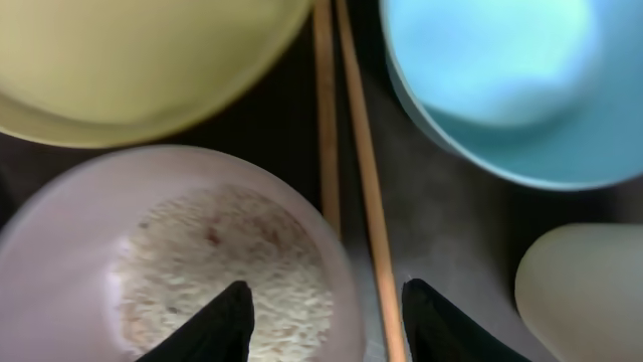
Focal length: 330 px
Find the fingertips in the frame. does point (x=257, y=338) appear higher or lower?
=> Lower
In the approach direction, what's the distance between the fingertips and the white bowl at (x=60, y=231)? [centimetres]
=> 3.2 cm
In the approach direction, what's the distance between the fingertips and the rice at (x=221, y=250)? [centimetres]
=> 3.7 cm
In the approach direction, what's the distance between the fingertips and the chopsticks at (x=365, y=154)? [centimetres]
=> 6.2 cm
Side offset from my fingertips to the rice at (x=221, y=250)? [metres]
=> Left 0.041 m
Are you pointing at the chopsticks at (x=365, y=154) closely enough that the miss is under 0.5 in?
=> No
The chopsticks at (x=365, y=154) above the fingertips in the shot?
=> Yes
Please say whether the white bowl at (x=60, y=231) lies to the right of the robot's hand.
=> No
